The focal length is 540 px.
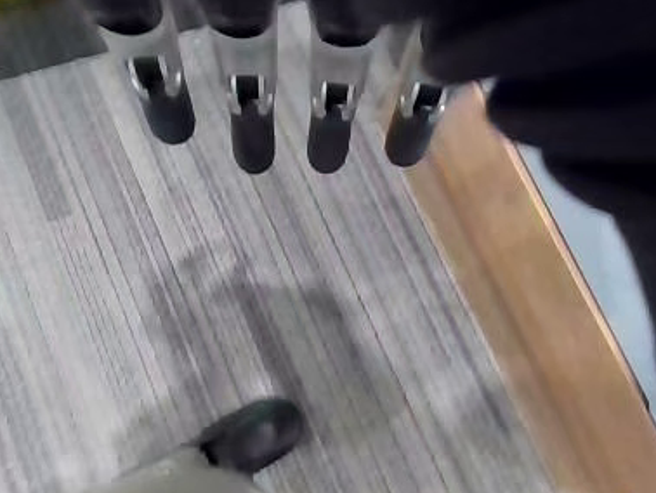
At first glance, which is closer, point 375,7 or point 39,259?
point 375,7

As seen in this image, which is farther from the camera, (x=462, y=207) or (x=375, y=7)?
(x=462, y=207)

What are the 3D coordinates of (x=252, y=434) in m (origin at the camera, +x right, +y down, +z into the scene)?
(-0.080, 0.201, 0.558)

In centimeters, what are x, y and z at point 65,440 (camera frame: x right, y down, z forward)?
(-27.4, 20.2, 53.6)

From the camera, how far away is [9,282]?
578 millimetres

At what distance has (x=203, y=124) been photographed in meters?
0.67

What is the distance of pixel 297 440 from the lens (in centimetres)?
57.7

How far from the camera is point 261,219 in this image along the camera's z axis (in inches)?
25.34

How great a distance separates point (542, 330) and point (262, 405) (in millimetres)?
310

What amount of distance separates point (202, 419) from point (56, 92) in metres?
0.42

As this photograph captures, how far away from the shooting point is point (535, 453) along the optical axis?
0.61m

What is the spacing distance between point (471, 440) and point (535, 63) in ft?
1.97

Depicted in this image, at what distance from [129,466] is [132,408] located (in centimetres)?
5.9

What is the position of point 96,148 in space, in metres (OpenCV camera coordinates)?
(-0.274, -0.115, 0.637)

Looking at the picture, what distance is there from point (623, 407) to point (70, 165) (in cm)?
63.6

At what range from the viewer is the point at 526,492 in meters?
0.59

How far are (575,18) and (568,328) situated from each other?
1.774 ft

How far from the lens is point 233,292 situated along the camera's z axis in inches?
24.14

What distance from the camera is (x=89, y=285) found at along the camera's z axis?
59.0 cm

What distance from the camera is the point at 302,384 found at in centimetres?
59.5

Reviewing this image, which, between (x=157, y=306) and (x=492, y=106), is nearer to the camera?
(x=492, y=106)
